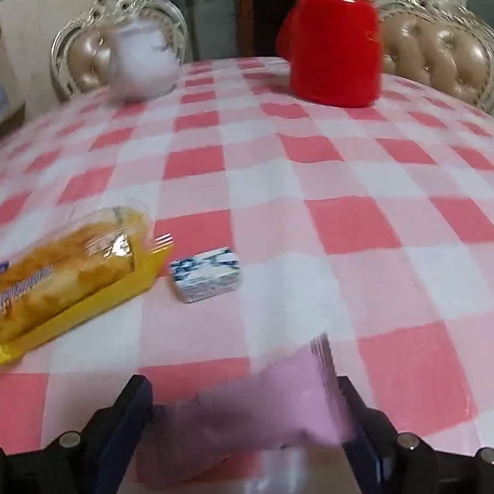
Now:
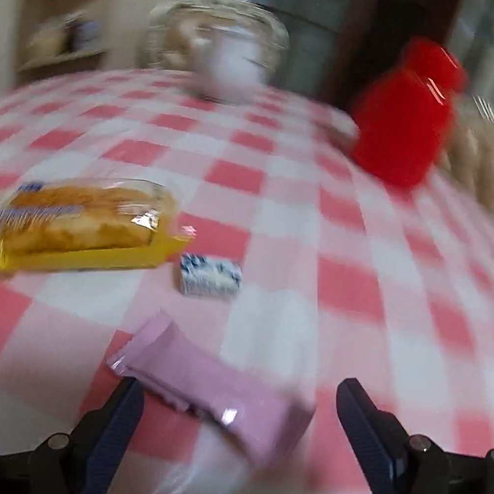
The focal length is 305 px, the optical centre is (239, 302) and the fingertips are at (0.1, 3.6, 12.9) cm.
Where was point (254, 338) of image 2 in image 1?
[275, 316]
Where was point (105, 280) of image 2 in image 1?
[107, 324]
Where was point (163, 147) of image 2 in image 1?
[110, 167]
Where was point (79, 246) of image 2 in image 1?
[66, 304]
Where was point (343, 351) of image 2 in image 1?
[369, 291]
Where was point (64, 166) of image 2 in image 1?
[25, 231]
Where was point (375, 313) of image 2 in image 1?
[387, 238]
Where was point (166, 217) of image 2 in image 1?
[136, 236]
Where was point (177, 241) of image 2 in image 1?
[158, 253]
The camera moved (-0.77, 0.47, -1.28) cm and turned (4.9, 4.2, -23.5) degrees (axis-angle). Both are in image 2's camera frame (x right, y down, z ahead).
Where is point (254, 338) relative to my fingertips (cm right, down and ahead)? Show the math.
Same point in image 1: (275, 316)
Lens distortion: small
With the camera's turn undone = (275, 316) rotated by (-4.9, -4.2, 23.5) degrees = (239, 350)
Disparity in x = 239 - 254 = -15 px
Pixels from centre = 239 - 239 = 0 px
Depth = (focal length * move right - pixels from centre * move ahead) / disparity = (305 * (-0.77) - 0 * (-1.28)) / (-15) = (-234.85 - 0) / (-15) = -234.85 / (-15) = 15.7 cm
Right of the camera = (x - centre x) * depth / focal length = (254 - 239) * 15.7 / 305 = 0.8 cm
Down from the camera = (y - centre y) * depth / focal length = (338 - 302) * 15.7 / 305 = 1.9 cm
From the fingertips = (right, down, depth) - fingertips = (0.8, 1.9, 15.7) - (0.1, 3.6, 12.9) = (0.7, -1.7, 2.8) cm
Would the fingertips close on that exact spot? no
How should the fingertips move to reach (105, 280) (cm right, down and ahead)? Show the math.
Same point in image 1: (107, 324)
Lens distortion: small
With the camera's turn undone = (107, 324) rotated by (-4.9, -4.2, 23.5) degrees = (77, 289)
Disparity in x = 77 - 105 = -28 px
Pixels from centre = 77 - 239 = -162 px
Depth = (focal length * move right - pixels from centre * move ahead) / disparity = (305 * (-0.77) - (-162) * (-1.28)) / (-28) = (-234.85 - 207.36) / (-28) = -442.21 / (-28) = 15.8 cm
Right of the camera ~ -7.5 cm
Down from the camera ~ -1.2 cm
From the fingertips = (right, down, depth) - fingertips = (-7.5, -1.2, 15.8) - (0.1, 3.6, 12.9) = (-7.6, -4.8, 2.9) cm
Would the fingertips close on that exact spot? no
